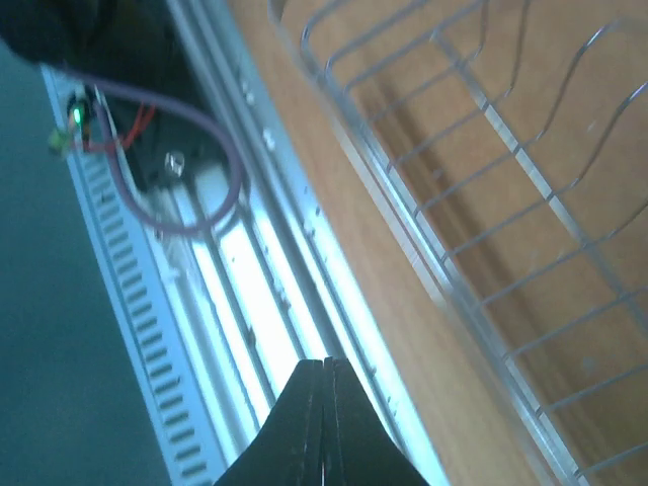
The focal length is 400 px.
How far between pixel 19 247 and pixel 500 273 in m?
0.351

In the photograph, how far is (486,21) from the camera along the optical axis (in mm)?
252

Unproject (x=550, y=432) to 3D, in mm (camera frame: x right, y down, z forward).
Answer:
(125, 105, 215)

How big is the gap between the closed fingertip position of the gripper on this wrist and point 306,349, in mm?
161

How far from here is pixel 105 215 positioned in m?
0.295

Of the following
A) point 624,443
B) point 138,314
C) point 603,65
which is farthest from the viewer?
point 138,314

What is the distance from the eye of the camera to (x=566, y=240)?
22.5 centimetres

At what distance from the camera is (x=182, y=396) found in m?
0.263

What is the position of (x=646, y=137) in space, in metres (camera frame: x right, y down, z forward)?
(0.184, -0.058, 0.222)

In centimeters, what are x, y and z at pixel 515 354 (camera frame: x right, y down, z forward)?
(11.0, 6.5, 22.4)

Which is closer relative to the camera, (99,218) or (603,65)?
(603,65)

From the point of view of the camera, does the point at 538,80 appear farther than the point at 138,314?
No

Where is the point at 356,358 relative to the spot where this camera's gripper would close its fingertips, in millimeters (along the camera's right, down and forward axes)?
(21, 39, 148)

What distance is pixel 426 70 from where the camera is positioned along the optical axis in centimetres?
25.7

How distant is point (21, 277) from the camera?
1.001 ft

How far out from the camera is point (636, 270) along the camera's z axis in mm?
215

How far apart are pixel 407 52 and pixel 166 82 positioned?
0.559 feet

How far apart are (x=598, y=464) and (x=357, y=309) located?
0.493 ft

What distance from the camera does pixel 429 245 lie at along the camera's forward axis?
0.242 meters

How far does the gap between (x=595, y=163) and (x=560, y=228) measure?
43 millimetres

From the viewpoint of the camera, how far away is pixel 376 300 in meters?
0.246

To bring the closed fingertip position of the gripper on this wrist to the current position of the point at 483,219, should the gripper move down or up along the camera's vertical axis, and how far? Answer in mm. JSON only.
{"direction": "up", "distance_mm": 46}

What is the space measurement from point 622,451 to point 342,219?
0.196 metres

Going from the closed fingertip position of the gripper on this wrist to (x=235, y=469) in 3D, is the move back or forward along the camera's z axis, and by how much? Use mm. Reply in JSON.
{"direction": "back", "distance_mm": 43}

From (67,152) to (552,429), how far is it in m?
0.382

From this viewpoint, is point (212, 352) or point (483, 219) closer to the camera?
point (483, 219)

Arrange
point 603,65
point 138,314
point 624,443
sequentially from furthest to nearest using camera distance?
point 138,314, point 603,65, point 624,443
